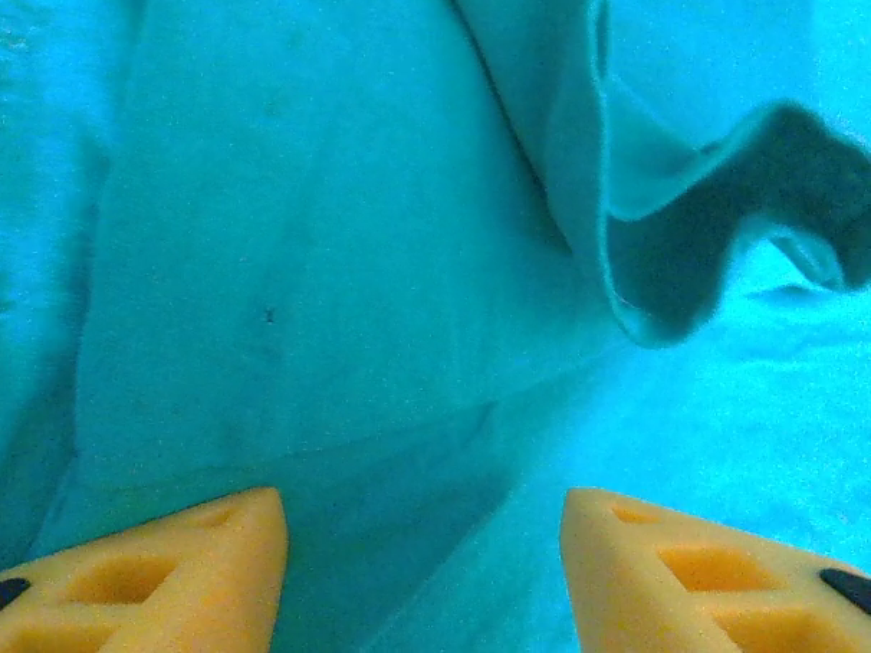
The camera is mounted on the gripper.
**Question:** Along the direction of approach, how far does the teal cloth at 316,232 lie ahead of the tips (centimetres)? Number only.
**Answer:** 2.0

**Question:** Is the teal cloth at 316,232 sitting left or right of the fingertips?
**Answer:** left

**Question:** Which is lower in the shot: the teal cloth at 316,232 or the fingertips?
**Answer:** the fingertips

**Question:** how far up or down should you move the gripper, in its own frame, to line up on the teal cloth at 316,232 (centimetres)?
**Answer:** 4.3 up

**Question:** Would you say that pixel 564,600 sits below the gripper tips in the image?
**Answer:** yes

